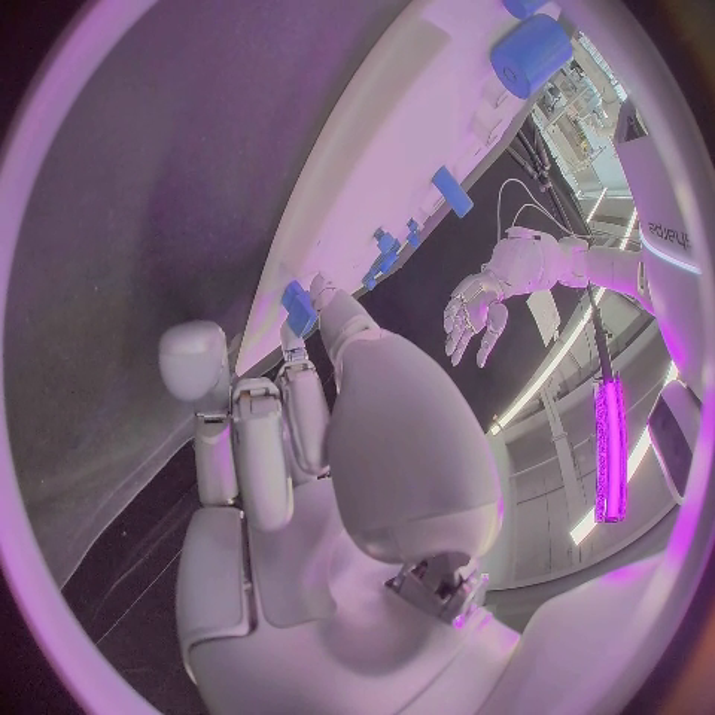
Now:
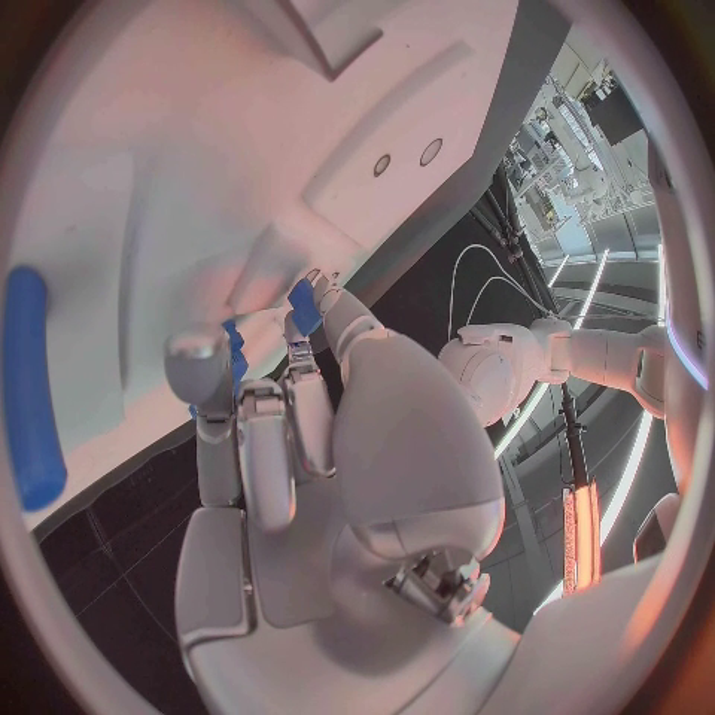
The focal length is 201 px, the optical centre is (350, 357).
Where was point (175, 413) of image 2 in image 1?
[357, 277]
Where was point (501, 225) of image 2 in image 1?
[532, 160]
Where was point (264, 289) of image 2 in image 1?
[429, 200]
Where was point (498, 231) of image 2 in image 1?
[529, 165]
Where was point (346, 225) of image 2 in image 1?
[458, 174]
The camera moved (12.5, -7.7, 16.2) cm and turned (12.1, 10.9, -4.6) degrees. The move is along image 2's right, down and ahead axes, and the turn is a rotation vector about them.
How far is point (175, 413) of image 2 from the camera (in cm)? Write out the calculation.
Same point in image 1: (357, 277)
Lens distortion: too large to triangulate
Depth ≈ 14.5 cm
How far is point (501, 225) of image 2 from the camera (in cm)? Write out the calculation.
Same point in image 1: (532, 160)
Lens distortion: too large to triangulate
Depth ≈ 50.9 cm
